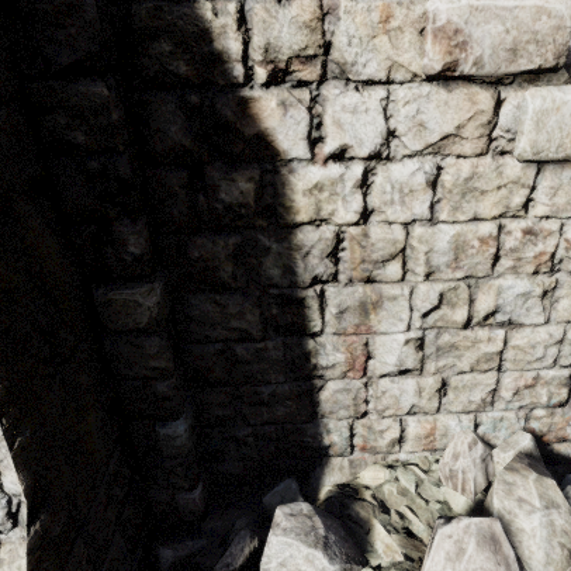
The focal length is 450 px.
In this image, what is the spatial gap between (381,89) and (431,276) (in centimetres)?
125

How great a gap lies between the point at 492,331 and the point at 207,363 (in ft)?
6.65

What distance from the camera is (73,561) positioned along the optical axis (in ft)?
7.99

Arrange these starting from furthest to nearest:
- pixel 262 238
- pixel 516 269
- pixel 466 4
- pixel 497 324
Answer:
1. pixel 497 324
2. pixel 516 269
3. pixel 262 238
4. pixel 466 4

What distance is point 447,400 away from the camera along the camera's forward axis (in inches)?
140

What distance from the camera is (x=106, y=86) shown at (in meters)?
2.02

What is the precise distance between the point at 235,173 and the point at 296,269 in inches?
28.6

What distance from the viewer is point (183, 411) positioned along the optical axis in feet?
10.4

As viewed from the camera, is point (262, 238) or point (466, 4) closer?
point (466, 4)

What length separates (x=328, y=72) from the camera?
7.32 ft

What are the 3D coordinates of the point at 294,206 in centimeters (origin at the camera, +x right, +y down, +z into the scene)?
(6, -48, 263)

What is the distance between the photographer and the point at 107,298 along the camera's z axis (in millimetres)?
2570

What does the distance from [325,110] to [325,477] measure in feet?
9.36

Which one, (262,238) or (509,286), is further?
(509,286)

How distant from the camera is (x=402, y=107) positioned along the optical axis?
234 cm

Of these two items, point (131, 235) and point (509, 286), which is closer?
point (131, 235)

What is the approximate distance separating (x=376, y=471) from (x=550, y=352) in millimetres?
1625

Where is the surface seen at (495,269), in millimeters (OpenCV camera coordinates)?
(1378, -120, 2927)

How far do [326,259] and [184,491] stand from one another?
6.76 feet

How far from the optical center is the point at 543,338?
128 inches

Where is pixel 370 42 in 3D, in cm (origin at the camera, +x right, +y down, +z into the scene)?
(43, -123, 216)

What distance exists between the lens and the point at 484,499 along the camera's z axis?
11.3ft

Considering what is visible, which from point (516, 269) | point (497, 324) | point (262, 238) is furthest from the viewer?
point (497, 324)
